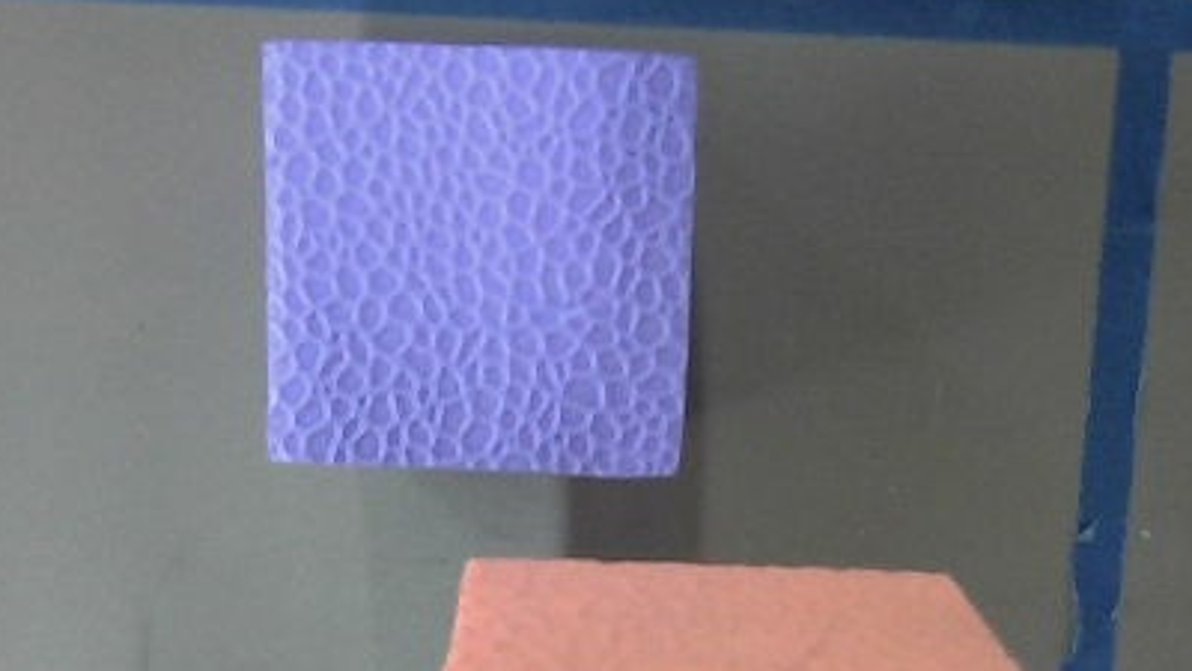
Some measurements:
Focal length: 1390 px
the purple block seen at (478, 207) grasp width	57 millimetres
